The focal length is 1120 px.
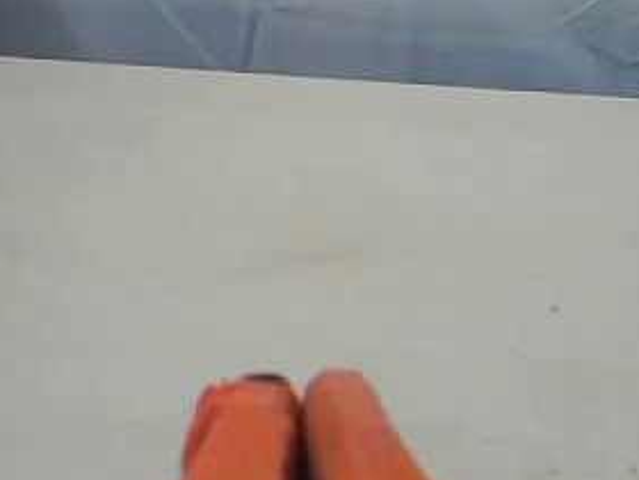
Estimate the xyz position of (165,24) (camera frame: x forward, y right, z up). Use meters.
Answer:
(0.759, -0.106, 0.148)

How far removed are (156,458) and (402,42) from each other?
1.377ft

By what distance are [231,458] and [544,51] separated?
68.3 cm

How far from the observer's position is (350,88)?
69.1 centimetres

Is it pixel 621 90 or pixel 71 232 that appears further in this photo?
pixel 621 90

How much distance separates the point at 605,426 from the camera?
1.422 feet

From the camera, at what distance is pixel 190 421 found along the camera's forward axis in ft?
1.39

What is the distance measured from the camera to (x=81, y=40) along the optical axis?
77.1 centimetres

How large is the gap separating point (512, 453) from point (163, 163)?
0.26 meters

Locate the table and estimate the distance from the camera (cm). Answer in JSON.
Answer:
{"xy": [14, 259], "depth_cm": 51.0}

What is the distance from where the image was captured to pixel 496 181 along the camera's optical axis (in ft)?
1.95

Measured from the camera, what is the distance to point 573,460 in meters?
0.42

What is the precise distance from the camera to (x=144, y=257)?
51.7 centimetres

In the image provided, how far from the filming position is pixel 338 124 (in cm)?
64.6

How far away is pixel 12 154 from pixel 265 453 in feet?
1.73

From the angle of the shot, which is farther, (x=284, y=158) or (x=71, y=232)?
(x=284, y=158)

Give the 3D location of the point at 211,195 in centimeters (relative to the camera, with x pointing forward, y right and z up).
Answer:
(56.9, -5.5, 2.3)
